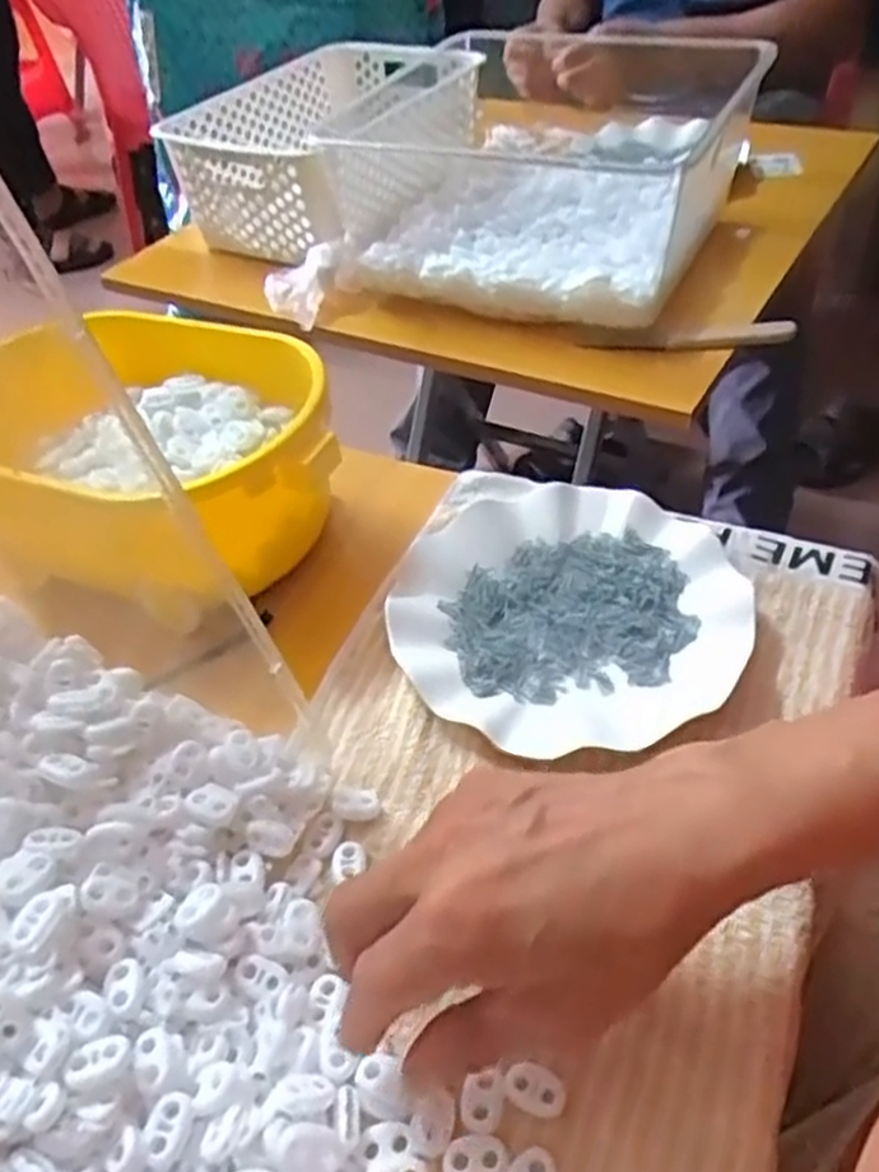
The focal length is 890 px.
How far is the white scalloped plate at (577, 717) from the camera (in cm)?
48.1
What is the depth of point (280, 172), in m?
0.86
